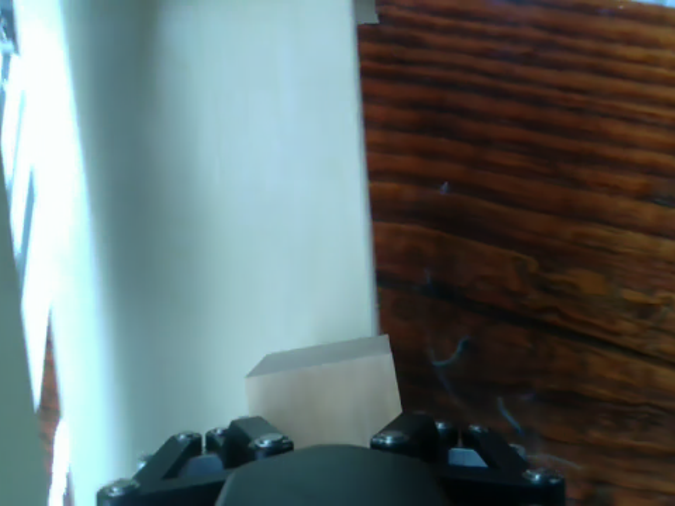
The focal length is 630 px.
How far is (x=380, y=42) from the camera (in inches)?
21.49

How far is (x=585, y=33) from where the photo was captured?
1.716 ft

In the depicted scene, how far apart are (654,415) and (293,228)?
0.411m

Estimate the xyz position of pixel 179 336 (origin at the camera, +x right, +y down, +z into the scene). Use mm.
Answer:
(-81, 43, 325)

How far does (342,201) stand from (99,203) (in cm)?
12.4

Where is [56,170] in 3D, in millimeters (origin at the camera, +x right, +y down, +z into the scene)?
(-142, -42, 324)

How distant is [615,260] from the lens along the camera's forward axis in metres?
0.540

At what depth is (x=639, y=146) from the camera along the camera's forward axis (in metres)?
0.528

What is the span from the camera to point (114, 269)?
0.326 m

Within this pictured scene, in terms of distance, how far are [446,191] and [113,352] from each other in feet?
1.059

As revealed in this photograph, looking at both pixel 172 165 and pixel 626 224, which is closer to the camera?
pixel 172 165

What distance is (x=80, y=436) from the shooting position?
34.5 cm

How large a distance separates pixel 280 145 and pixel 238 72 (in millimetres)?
40

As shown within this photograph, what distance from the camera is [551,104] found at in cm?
53.3

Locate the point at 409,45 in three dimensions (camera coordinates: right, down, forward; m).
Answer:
(0.062, -0.178, 0.543)

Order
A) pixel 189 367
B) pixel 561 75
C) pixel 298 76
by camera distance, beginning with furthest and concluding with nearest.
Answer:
pixel 561 75, pixel 189 367, pixel 298 76

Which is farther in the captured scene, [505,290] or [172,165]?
[505,290]

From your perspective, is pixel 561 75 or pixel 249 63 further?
pixel 561 75

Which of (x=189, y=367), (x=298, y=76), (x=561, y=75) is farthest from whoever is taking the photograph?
(x=561, y=75)

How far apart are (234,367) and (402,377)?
0.927 ft

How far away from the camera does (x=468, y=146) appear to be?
0.545 metres

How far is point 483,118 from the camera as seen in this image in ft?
1.776

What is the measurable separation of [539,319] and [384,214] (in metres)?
0.163
